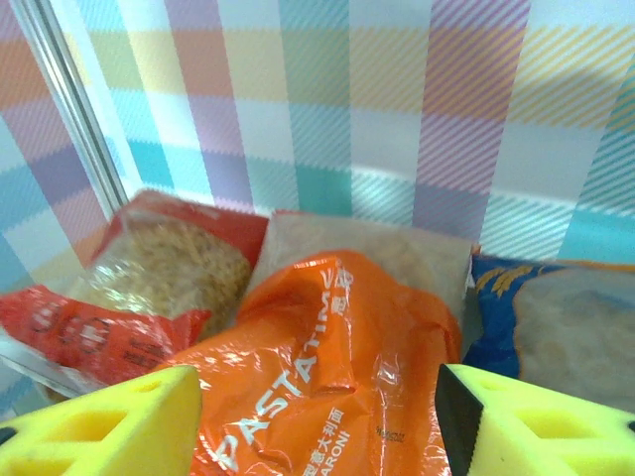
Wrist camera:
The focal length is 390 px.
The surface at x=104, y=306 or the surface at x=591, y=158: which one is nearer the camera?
the surface at x=104, y=306
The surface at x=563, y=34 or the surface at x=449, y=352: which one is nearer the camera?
the surface at x=449, y=352
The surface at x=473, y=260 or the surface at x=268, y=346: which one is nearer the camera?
the surface at x=268, y=346
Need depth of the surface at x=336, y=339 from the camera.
around 21.1 cm
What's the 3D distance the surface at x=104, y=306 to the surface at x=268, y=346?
around 11.5 cm
